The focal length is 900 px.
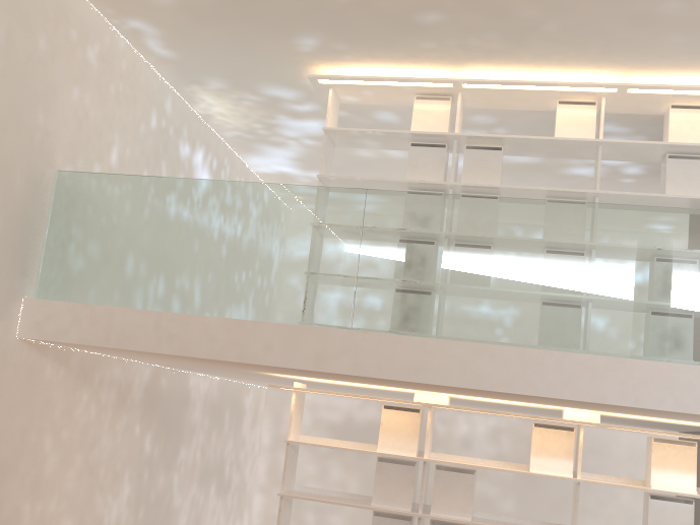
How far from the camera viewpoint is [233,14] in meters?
5.33

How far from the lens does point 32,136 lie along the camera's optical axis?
4.84m

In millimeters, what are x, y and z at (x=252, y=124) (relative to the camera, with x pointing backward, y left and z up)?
(-7400, 807, 1143)

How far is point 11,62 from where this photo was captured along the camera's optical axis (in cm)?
459

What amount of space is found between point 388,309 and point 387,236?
0.38 m

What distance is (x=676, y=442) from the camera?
5.62m

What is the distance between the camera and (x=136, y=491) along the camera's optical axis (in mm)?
6674

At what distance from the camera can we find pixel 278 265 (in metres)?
4.79

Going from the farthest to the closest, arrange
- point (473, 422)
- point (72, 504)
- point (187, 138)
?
point (473, 422), point (187, 138), point (72, 504)

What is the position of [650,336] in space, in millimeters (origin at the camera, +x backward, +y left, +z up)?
(-4409, -1429, -353)

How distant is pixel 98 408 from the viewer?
19.4 feet

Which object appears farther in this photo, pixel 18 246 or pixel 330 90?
pixel 330 90

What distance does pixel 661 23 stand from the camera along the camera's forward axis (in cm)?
494

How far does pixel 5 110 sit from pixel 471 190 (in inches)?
114

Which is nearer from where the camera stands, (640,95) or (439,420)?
(640,95)

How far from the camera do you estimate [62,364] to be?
5.39 metres

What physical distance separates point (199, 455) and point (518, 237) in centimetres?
445

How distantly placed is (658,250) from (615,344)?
1.67 ft

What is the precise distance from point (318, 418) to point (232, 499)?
1.34 m

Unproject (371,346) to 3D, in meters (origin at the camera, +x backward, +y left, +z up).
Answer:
(-4.51, -0.10, -0.42)

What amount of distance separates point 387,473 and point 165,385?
2.23 meters

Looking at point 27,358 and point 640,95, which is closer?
point 27,358

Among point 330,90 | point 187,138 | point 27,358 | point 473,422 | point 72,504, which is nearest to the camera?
point 27,358
